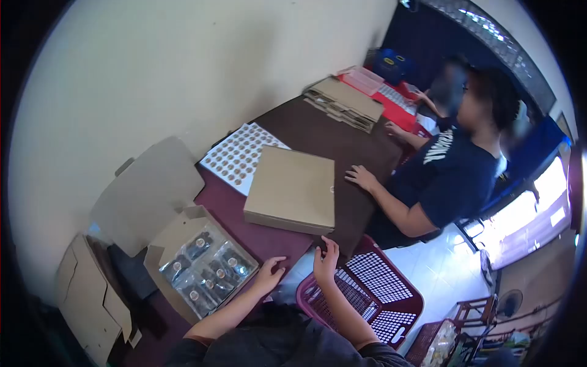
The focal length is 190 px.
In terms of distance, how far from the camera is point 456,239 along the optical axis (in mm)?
1718

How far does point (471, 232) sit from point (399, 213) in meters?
2.386

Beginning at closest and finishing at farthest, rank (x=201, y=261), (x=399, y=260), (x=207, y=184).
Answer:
1. (x=201, y=261)
2. (x=207, y=184)
3. (x=399, y=260)

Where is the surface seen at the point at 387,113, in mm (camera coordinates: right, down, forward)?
(716, -574, 1278)

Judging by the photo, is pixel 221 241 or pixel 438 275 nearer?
pixel 221 241

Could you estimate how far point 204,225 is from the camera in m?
0.676

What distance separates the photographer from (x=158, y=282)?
0.492 meters

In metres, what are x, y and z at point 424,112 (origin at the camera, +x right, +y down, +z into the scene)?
(1.281, -0.737, 1.447)

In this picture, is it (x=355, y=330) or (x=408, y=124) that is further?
(x=408, y=124)

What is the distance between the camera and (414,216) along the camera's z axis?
20.00 inches

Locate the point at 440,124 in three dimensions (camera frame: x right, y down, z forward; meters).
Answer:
(1.431, -0.616, 1.380)

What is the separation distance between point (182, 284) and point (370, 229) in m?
0.781

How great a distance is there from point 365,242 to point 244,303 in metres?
0.561

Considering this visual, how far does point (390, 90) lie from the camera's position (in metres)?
1.644

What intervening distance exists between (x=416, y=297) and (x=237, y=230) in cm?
90.3

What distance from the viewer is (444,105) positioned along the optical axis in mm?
1318

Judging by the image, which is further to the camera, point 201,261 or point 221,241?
point 221,241

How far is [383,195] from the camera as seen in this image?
0.650 m

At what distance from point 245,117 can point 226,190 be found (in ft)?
1.496

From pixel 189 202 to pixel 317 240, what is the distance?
0.563 metres

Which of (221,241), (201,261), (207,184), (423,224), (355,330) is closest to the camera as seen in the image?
(355,330)

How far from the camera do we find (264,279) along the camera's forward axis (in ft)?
1.480

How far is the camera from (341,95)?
1.112 meters
